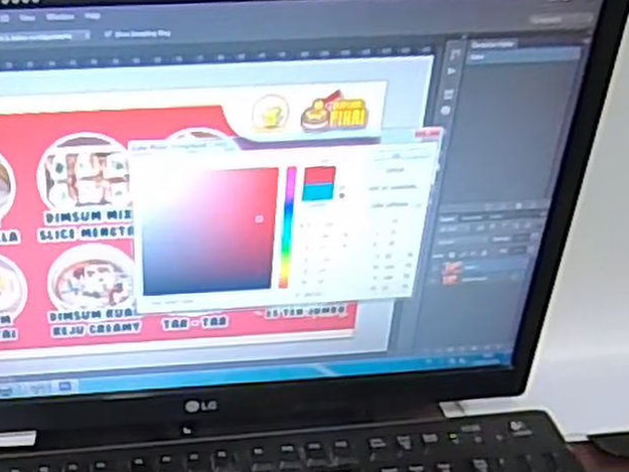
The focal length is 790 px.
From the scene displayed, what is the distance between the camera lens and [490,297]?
1.709ft

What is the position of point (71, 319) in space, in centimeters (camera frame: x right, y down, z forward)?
(-14.3, 4.8, 44.6)

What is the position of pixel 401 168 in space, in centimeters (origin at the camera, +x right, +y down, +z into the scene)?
(4.6, -3.7, 46.4)

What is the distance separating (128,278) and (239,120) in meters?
0.110

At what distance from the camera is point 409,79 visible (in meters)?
0.441

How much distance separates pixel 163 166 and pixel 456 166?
166 millimetres

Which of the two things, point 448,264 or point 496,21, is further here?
point 448,264

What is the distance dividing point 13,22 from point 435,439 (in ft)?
1.286

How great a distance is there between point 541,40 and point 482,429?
276mm

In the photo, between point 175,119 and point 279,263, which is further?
point 279,263

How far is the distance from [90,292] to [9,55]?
5.52 inches

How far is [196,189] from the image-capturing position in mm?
434

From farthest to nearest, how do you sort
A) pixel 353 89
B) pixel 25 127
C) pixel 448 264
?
pixel 448 264 > pixel 353 89 > pixel 25 127

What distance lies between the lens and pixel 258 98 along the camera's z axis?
1.387 feet

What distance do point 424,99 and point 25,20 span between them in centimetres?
21.2

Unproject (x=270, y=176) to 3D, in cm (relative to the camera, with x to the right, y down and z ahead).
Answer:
(-2.6, -3.3, 44.3)

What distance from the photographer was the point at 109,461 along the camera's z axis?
508mm

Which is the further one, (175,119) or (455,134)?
(455,134)

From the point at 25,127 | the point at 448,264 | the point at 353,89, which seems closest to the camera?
the point at 25,127

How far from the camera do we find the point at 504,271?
51.4 cm

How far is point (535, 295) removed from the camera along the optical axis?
1.726 feet

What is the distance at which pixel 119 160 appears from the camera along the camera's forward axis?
41.4 cm

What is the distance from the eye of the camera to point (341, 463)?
0.542 m
